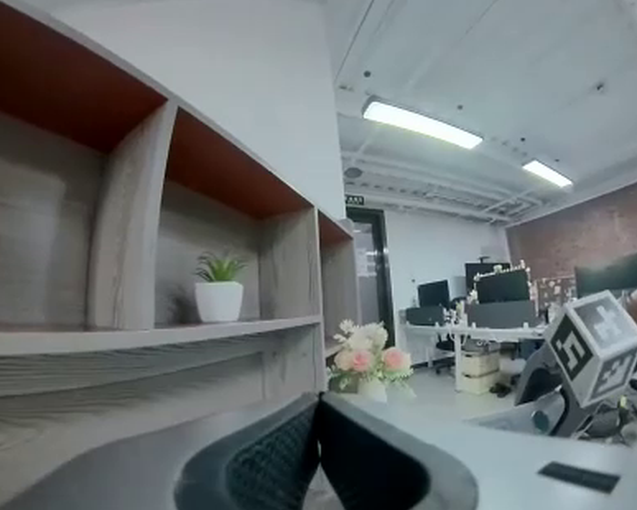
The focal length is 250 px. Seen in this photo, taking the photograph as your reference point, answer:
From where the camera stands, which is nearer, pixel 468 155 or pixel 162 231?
pixel 162 231

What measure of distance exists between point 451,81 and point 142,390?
268.8 centimetres

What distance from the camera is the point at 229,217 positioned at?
1.441ft

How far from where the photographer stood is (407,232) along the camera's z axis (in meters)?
3.986

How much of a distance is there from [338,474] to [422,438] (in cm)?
4.7

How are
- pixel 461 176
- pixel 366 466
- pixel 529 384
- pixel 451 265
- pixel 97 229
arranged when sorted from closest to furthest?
pixel 366 466 < pixel 97 229 < pixel 529 384 < pixel 461 176 < pixel 451 265

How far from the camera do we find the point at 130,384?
0.228m

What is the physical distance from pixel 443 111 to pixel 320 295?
263.4 centimetres

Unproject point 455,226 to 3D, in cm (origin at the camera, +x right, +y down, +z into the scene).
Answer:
(244.6, -54.0, 414.5)

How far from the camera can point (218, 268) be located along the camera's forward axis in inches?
11.33

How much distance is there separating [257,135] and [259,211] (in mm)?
193

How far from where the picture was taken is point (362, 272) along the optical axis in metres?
3.807

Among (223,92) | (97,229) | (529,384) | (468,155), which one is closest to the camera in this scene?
(97,229)

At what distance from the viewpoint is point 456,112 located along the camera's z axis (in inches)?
85.63

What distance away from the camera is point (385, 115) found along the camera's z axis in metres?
1.726

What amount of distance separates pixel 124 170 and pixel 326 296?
1.883ft

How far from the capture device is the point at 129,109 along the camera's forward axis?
0.618 feet

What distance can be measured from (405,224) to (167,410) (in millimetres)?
4164

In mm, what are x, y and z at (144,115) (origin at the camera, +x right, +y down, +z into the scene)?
(-173, -142, 202)

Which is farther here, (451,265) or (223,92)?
(451,265)

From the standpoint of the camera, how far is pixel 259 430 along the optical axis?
6.8 cm

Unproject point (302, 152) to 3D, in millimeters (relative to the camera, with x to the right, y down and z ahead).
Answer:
(-46, -294, 683)

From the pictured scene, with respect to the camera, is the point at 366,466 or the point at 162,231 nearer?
the point at 366,466
